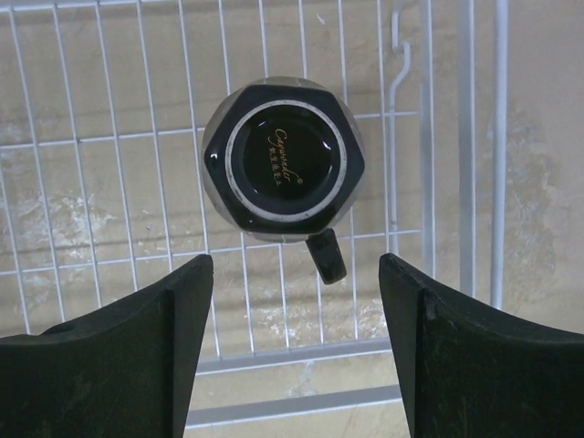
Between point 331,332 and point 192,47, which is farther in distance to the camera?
point 331,332

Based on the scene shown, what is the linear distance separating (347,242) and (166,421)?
0.225 meters

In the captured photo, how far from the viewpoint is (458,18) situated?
287 mm

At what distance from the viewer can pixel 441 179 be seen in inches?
11.97

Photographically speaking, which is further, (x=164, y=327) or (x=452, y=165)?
(x=452, y=165)

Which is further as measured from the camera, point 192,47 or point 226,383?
point 226,383

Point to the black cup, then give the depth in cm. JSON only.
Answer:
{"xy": [283, 157], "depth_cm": 14.0}

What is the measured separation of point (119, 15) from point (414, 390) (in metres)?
0.314

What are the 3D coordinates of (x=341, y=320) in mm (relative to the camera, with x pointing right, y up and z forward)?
(38, -85, 315)

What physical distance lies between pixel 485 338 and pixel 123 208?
28.7 cm

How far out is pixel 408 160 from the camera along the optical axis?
0.982 ft

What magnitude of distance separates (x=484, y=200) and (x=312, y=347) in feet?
0.649

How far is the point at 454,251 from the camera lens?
12.34 inches

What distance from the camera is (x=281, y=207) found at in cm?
14.0

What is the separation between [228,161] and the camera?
136mm

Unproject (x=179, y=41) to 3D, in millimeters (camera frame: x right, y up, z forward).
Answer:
(-91, 140, 273)

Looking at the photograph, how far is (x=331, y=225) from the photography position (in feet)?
0.500

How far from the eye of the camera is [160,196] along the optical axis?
29.0cm

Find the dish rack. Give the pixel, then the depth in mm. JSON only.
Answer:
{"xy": [465, 182], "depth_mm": 200}
